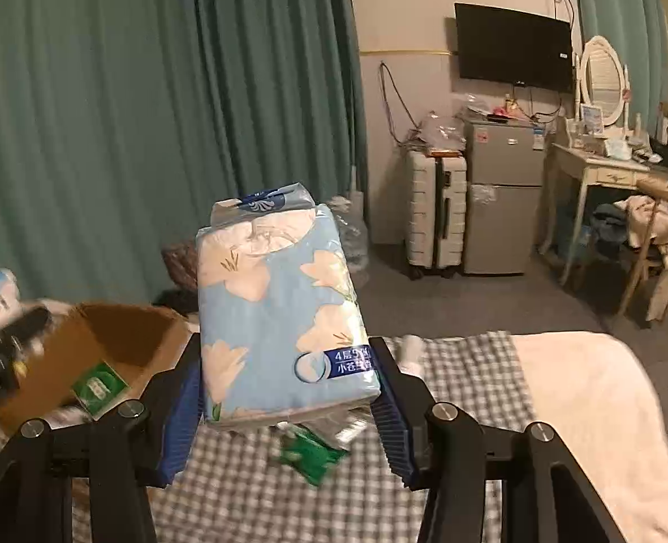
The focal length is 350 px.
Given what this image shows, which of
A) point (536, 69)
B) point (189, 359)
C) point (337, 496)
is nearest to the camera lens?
point (189, 359)

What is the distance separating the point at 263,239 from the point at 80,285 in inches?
47.42

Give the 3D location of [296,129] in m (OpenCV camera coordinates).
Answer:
(-0.205, -0.815, 1.884)

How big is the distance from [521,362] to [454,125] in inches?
52.49

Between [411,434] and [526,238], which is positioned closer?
[411,434]

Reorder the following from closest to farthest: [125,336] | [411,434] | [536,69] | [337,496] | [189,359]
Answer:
[411,434]
[189,359]
[337,496]
[125,336]
[536,69]

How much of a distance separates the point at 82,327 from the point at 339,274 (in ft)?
1.784

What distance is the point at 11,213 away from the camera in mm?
682

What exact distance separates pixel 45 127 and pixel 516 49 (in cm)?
209.2

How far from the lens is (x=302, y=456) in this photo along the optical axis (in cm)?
38.4

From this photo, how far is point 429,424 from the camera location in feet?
0.252

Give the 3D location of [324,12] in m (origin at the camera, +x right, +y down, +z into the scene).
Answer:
(-0.006, -1.383, 1.505)

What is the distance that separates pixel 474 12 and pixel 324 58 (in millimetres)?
867

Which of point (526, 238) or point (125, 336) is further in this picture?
point (526, 238)

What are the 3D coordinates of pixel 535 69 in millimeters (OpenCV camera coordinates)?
(1114, -1024, 1389)

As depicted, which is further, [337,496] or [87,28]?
[87,28]

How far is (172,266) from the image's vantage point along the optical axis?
5.358 feet

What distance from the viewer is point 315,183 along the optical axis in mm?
2031

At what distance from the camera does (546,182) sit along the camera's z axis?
1.662 meters

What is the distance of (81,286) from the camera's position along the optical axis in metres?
0.983

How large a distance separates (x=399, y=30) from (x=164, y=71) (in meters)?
1.231

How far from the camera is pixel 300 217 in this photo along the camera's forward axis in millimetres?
125

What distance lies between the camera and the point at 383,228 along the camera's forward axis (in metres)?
2.080
